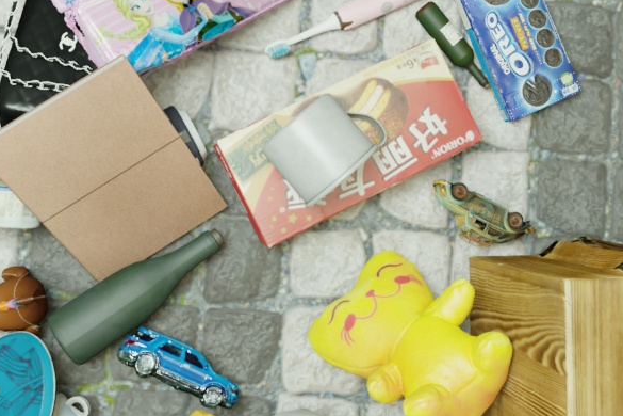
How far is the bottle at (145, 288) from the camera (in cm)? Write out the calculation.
Edges: (58, 344), (222, 234)
Real span ≈ 18.3 cm
Apparent span = √((222 - 58)² + (344 - 234)²) = 197 px
Focal length ≈ 980 px
Distance from the camera = focal length × real span / apparent span = 980 × 18.3 / 197 = 91.0 cm
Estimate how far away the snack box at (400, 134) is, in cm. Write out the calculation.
Edges: (238, 197), (460, 88)
Real span ≈ 23.9 cm
Apparent span = √((460 - 238)² + (197 - 88)²) = 247 px
Distance from the camera = focal length × real span / apparent span = 980 × 23.9 / 247 = 94.8 cm
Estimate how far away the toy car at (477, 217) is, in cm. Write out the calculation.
Edges: (433, 182), (533, 233)
Real span ≈ 11.1 cm
Apparent span = √((533 - 433)² + (233 - 182)²) = 112 px
Distance from the camera = focal length × real span / apparent span = 980 × 11.1 / 112 = 97.1 cm
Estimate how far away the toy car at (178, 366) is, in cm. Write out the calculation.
Edges: (123, 341), (238, 394)
Real span ≈ 11.8 cm
Apparent span = √((238 - 123)² + (394 - 341)²) = 127 px
Distance from the camera = focal length × real span / apparent span = 980 × 11.8 / 127 = 91.1 cm
